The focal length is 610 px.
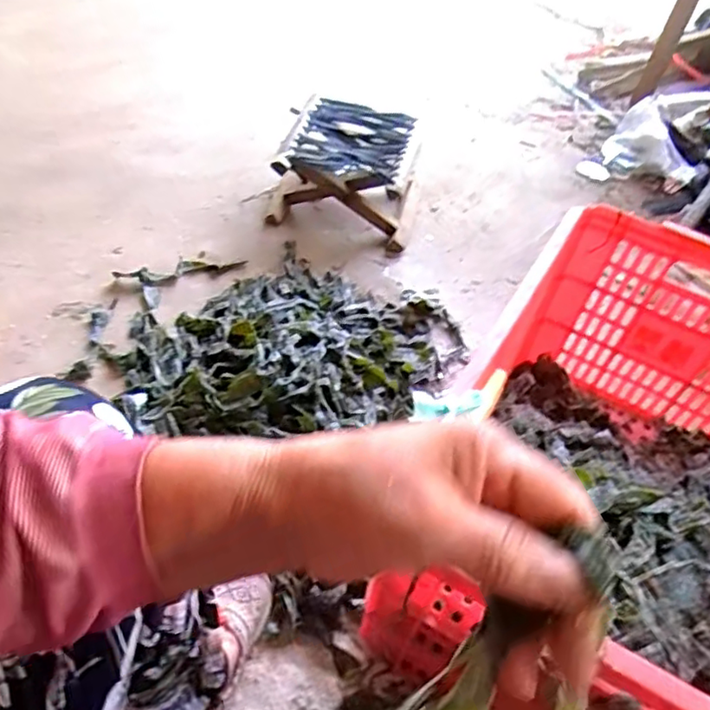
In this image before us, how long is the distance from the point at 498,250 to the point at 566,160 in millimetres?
440

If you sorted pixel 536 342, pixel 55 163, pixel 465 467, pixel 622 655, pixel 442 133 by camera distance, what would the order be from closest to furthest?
pixel 465 467
pixel 622 655
pixel 536 342
pixel 55 163
pixel 442 133

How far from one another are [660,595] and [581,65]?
1.742 meters

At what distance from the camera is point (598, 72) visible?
1692mm

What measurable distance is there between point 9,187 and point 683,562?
122.0 centimetres

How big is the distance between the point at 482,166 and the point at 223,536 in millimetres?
1280

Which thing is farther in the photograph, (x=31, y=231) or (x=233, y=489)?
(x=31, y=231)

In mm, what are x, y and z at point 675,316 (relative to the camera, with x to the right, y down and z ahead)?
(405, -49, 776)

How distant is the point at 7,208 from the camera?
1102 mm

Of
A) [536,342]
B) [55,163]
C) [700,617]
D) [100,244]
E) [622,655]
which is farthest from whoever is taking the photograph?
[55,163]

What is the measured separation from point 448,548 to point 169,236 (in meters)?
1.016

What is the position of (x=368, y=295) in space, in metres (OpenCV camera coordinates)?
(0.022, -0.096, 0.995)

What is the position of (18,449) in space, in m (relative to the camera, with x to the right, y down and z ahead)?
(-0.119, 0.033, 0.217)

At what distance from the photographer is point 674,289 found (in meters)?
0.758

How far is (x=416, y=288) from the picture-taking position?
3.433 feet

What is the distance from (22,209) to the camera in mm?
1109

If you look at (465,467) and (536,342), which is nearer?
(465,467)

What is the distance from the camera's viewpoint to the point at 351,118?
1148mm

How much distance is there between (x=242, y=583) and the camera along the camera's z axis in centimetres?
63.9

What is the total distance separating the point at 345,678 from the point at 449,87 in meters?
1.417

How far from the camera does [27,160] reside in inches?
49.48

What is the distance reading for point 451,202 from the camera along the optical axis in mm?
1254
